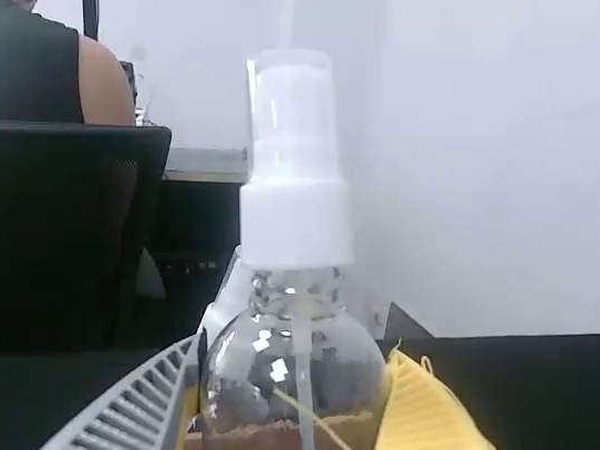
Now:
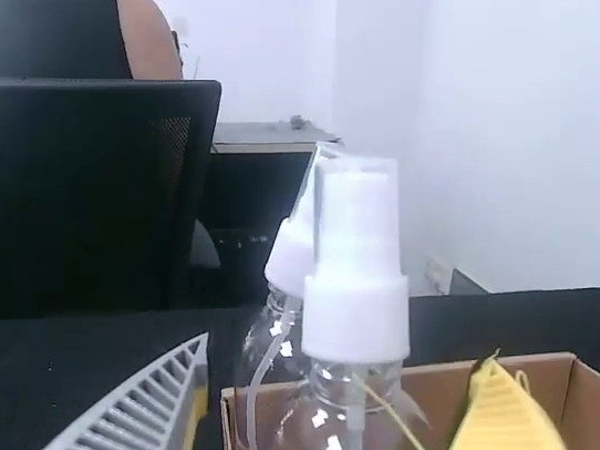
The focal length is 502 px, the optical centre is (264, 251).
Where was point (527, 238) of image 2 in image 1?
[454, 275]
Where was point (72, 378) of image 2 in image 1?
[17, 417]
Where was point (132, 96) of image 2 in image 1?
[83, 138]
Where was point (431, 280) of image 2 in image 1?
[370, 312]
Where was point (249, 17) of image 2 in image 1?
[204, 50]
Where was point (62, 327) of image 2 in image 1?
[8, 366]
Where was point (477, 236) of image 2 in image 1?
[412, 270]
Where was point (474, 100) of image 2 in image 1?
[410, 144]
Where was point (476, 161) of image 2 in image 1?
[411, 200]
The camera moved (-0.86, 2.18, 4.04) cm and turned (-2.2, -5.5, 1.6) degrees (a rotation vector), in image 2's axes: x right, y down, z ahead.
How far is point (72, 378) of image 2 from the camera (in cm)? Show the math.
In image 1: (17, 417)
Lens distortion: small
Without the rotation = (17, 417) rotated by (2.2, 5.5, -1.6) degrees = (81, 395)
Parallax in y = 395 - 378 = 17 px
Pixels from centre = 395 - 251 = 144 px
Depth = (focal length * move down - pixels from centre * move ahead) / parallax = (502 * 2.18 - 144 * 4.04) / 17 = (1094.36 - 581.76) / 17 = 512.6 / 17 = 30.2 cm
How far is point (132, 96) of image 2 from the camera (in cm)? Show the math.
In image 1: (83, 138)
Lens distortion: small
Without the rotation = (83, 138) rotated by (2.2, 5.5, -1.6) degrees = (131, 126)
Parallax in y = 126 - 96 = 30 px
Pixels from centre = 126 - 251 = -125 px
Depth = (focal length * move down - pixels from centre * move ahead) / parallax = (502 * 2.18 - (-125) * 4.04) / 30 = (1094.36 - (-505)) / 30 = 1599.36 / 30 = 53.3 cm
